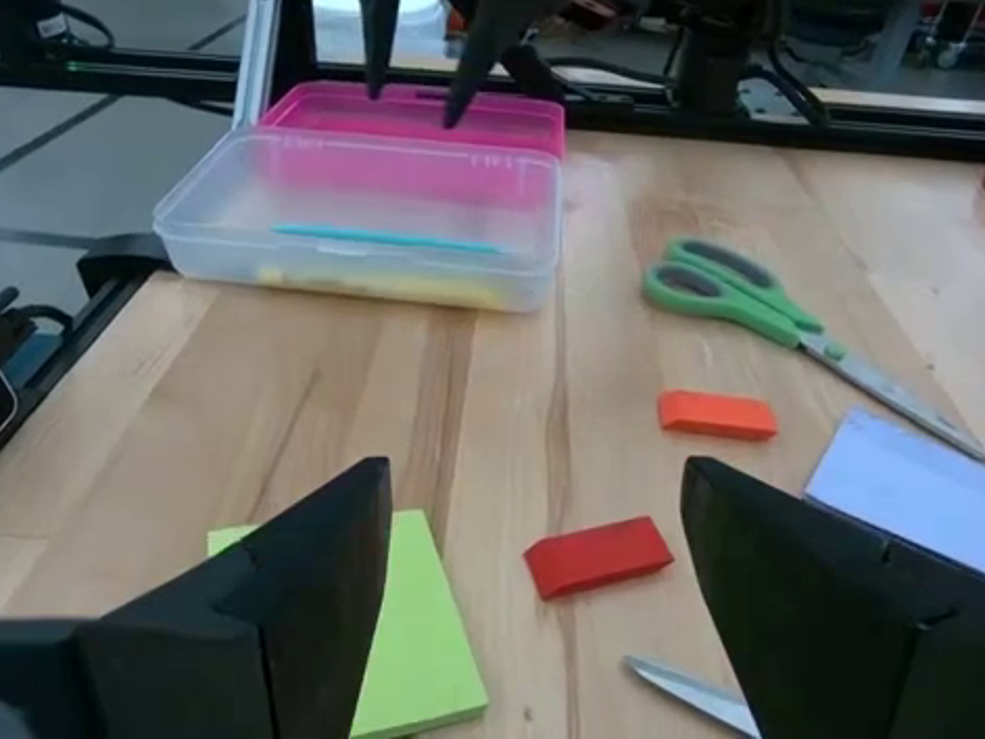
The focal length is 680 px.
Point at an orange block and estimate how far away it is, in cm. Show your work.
Position in the image: (716, 414)
Edges: (657, 407), (775, 422)
Size in the image = sqrt((775 - 657)**2 + (422 - 407)**2) = 119 px
True size ~ 5.1 cm
Distance = focal length * true size / size in the image = 680 * 5.1 / 119 = 29.1 cm
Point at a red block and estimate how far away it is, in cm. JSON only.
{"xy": [599, 552], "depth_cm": 23.9}
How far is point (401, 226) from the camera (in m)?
0.425
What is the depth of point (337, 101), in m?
0.515
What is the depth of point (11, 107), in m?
2.690
